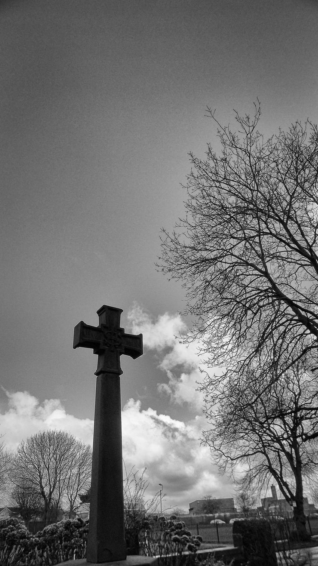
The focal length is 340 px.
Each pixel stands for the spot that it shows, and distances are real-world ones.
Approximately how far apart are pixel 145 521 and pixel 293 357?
511 centimetres

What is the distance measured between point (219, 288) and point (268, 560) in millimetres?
5604

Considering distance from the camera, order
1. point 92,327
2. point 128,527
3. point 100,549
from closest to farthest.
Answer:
point 100,549
point 92,327
point 128,527

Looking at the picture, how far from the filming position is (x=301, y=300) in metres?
7.82

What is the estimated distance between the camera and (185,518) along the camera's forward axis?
34969mm

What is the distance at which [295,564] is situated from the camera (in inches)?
216

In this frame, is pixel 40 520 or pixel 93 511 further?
pixel 40 520

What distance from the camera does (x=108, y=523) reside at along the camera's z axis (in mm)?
4238

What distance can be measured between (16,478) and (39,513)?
12.2ft

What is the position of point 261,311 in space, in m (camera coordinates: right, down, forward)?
(2.41, 0.67, 8.13)

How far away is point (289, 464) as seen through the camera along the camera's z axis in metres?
17.1

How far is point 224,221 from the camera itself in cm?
809

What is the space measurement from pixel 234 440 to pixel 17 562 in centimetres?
749

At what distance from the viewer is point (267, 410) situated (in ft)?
48.7

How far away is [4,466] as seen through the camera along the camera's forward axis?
32.0 metres

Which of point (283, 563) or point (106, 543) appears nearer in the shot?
point (106, 543)

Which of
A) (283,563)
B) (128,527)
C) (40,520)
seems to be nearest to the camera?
(128,527)

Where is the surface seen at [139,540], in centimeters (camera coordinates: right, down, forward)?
(-35, 474, 634)

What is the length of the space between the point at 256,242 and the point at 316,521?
25.3 metres

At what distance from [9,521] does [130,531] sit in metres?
2.88

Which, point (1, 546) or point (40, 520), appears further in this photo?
point (40, 520)

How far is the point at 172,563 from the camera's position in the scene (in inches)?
202

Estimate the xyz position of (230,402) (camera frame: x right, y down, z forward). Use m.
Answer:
(1.75, 2.89, 8.35)
